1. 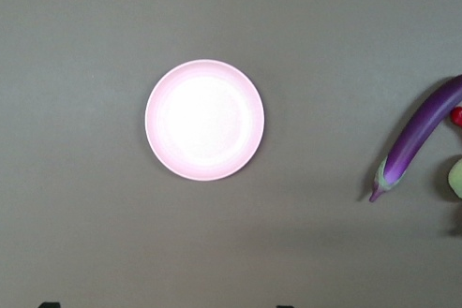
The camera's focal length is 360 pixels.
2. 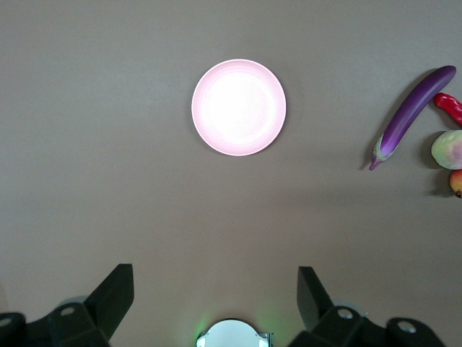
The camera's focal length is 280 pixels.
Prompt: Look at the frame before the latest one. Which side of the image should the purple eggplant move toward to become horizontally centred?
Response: Left

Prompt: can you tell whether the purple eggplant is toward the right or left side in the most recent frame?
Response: Right

